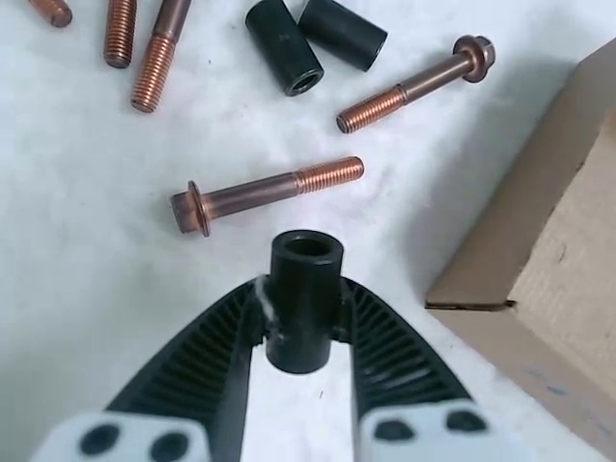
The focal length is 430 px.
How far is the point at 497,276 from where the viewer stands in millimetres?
145

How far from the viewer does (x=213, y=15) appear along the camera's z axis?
17.9 centimetres

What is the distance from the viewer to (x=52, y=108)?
16.0 centimetres

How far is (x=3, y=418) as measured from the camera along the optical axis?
0.463 ft

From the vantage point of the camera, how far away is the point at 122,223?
0.521 ft

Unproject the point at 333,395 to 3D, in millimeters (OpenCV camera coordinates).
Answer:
(7, 62, 165)

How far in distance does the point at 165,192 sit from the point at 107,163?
0.90 inches

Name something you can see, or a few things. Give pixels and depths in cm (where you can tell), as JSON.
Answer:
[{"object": "black sleeve", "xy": [306, 258], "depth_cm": 10.9}, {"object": "cardboard box", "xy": [549, 250]}, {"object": "loose bolt", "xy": [270, 192], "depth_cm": 16.2}]

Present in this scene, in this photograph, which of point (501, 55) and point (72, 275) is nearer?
point (72, 275)

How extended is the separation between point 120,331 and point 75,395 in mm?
24

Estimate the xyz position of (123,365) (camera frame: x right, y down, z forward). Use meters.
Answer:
(-0.067, 0.046, 0.151)

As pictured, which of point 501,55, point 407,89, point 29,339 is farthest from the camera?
point 501,55

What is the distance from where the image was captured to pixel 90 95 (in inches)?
6.44

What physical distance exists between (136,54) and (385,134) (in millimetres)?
105

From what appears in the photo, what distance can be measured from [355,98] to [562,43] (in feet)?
0.397

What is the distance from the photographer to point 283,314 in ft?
0.378

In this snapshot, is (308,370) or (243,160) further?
(243,160)

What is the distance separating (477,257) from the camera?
0.549 feet
